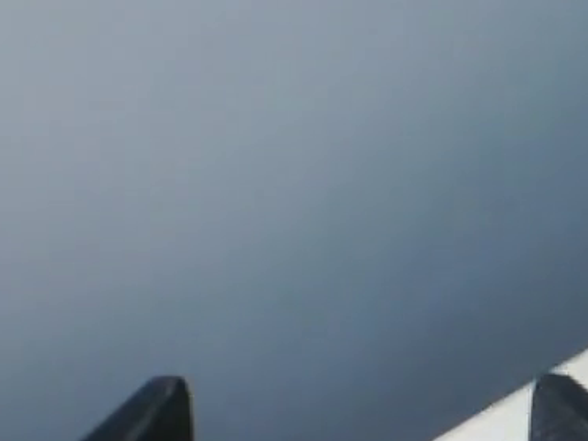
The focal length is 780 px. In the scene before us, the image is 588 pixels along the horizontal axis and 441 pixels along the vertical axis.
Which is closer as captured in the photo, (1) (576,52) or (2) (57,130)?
(2) (57,130)

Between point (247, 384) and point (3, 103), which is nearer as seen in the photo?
point (3, 103)

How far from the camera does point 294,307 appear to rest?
81.9cm

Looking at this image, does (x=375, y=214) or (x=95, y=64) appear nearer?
(x=95, y=64)

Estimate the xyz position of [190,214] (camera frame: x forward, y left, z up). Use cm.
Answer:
(73.1, 9.6, 0.6)

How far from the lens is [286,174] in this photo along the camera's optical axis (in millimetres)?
754

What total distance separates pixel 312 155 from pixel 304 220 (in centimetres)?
6.8

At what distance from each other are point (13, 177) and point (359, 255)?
0.351 metres

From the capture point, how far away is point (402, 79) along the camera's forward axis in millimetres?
767

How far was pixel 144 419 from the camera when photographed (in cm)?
10.2

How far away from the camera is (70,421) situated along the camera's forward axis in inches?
30.32

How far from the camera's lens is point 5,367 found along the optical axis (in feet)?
2.370

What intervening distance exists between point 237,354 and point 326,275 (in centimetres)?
12.3

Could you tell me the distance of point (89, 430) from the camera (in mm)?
776

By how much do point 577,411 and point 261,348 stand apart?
73.4 cm

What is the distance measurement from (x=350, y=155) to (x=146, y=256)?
0.221 meters

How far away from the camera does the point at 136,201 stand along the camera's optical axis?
706mm

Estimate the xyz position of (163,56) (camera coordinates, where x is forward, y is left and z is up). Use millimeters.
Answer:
(666, 109, 138)

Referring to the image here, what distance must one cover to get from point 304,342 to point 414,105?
279 millimetres

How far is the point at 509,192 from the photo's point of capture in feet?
2.902

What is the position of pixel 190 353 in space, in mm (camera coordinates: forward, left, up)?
(791, 103, -133)
